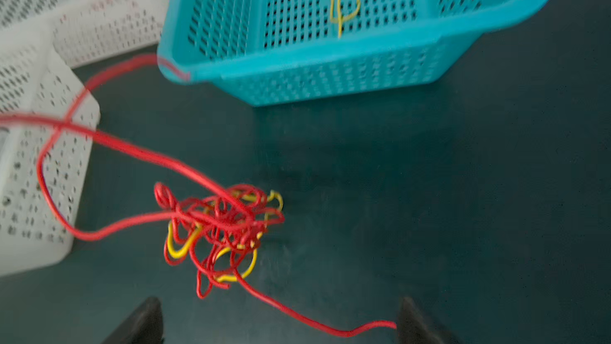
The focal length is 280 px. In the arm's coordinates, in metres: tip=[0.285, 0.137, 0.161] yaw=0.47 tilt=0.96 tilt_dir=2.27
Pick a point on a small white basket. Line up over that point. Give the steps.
Small white basket: at (6, 73)
Where the gripper would land: (333, 304)
Offset right in the image ≈ -0.371 m
Offset up in the image ≈ 0.243 m
Image right, in the arm's axes = (cos(yaw), sin(yaw)) = (cos(0.47), sin(0.47)) = (0.892, 0.453)
Image up, in the arm's axes = (-sin(yaw), cos(yaw)) = (-0.453, 0.892)
Move = offset right × image right + offset up × image up = -0.371 × (0.892, 0.453) + 0.243 × (-0.453, 0.892) = (-0.441, 0.049) m
Goal = tip + move = (0.285, 0.137) + (-0.441, 0.049) = (-0.156, 0.186) m
Distance to move = √((-0.441)² + 0.049²) = 0.444 m
Lined up before moving (within 0.02 m)? 0.444 ≥ 0.02, so no
